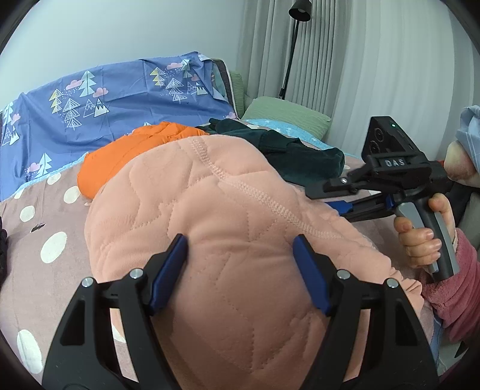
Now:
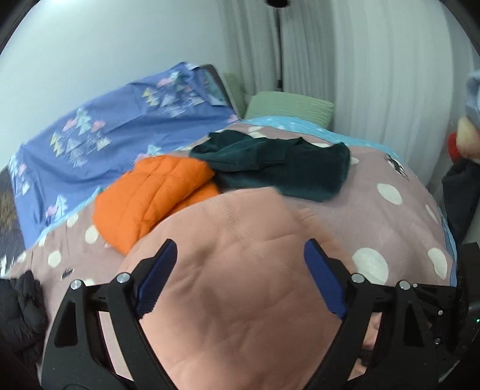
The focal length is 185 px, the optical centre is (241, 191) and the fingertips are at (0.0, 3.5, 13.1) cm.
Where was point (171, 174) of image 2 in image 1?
[175, 137]
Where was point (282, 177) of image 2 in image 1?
[282, 163]
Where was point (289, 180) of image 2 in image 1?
[290, 166]
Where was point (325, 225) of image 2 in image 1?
[314, 214]
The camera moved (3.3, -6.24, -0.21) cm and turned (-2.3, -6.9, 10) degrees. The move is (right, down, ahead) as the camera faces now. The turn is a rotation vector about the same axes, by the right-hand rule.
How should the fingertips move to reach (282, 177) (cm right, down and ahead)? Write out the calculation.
Same point in image 1: (282, 163)
Lens distortion: small
With the camera's turn undone = (282, 163) rotated by (2.3, 6.9, -10) degrees = (300, 145)
Parallax in y = 145 - 177 = -32 px
Pixels from centre = 145 - 191 = -46 px
Depth = (focal length * move down - pixels from centre * move ahead) / parallax = (185 * (-6.24) - (-46) * (-0.21)) / (-32) = (-1154.4 - 9.66) / (-32) = -1164.06 / (-32) = 36.4 cm
Right of the camera ~ 8.2 cm
Down from the camera ~ -2.6 cm
From the fingertips = (right, down, depth) - fingertips = (8.2, -2.6, 36.4) - (0.0, 3.5, 13.1) = (8.2, -6.1, 23.3) cm
If I closed now, would that point be between the fingertips? no
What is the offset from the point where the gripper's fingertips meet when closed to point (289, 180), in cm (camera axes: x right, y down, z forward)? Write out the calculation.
Same point in image 1: (290, 166)
Lens distortion: small
With the camera's turn undone = (290, 166) rotated by (2.3, 6.9, -10) degrees = (309, 147)
Parallax in y = 147 - 180 = -33 px
Pixels from centre = 147 - 191 = -44 px
Depth = (focal length * move down - pixels from centre * move ahead) / parallax = (185 * (-6.24) - (-44) * (-0.21)) / (-33) = (-1154.4 - 9.24) / (-33) = -1163.64 / (-33) = 35.3 cm
Right of the camera ~ 9.4 cm
Down from the camera ~ -2.0 cm
From the fingertips = (right, down, depth) - fingertips = (9.4, -2.0, 35.3) - (0.0, 3.5, 13.1) = (9.4, -5.5, 22.2) cm
If I closed now, would that point be between the fingertips? no
